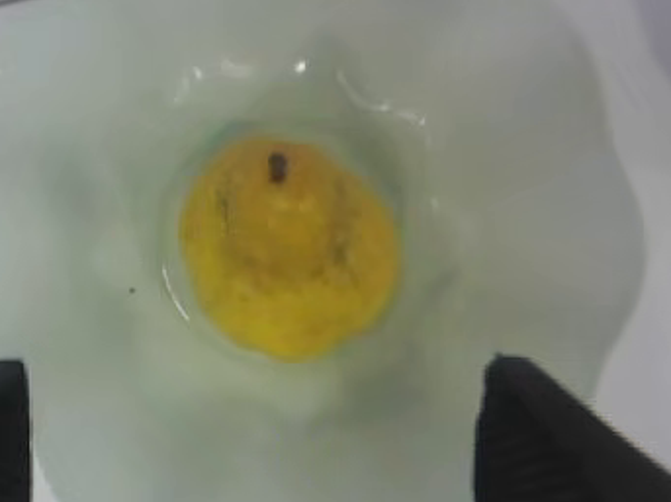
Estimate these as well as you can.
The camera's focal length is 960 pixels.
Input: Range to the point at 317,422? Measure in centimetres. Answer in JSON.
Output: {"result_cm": 35.0}
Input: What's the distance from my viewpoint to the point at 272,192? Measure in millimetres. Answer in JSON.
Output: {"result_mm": 266}
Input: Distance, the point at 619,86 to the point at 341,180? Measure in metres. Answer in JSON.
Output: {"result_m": 0.136}
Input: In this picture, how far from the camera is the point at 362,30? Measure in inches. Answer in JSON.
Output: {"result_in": 13.3}
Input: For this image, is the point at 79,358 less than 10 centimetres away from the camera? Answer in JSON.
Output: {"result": false}
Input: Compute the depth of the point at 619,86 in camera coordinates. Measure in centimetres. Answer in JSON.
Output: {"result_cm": 37.7}
